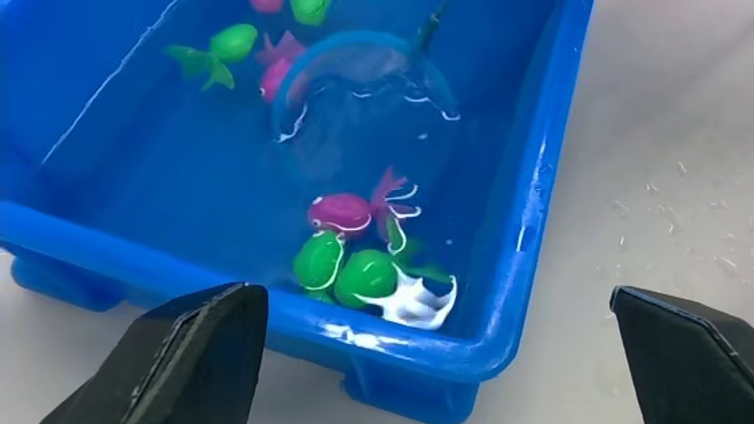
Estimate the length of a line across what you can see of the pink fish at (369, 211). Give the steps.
True size ≈ 3.8 cm
Edges: (329, 229), (416, 192)
Apparent size = √((416 − 329)² + (229 − 192)²) = 95 px
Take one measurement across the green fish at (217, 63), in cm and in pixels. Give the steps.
True size ≈ 2.1 cm
Edges: (210, 39), (224, 84)
Apparent size = √((224 − 210)² + (84 − 39)²) = 47 px
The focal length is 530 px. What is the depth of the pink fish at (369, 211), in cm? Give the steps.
Distance = focal length × true size ÷ apparent size = 530 × 3.8 ÷ 95 = 21.2 cm
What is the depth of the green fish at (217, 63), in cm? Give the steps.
Distance = focal length × true size ÷ apparent size = 530 × 2.1 ÷ 47 = 23.7 cm
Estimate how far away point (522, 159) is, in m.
0.157
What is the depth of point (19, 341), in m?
0.189
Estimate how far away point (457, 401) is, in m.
0.171
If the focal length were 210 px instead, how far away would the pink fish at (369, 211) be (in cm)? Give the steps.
Distance = focal length × true size ÷ apparent size = 210 × 3.8 ÷ 95 = 8.4 cm
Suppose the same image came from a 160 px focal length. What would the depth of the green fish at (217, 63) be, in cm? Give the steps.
Distance = focal length × true size ÷ apparent size = 160 × 2.1 ÷ 47 = 7.1 cm
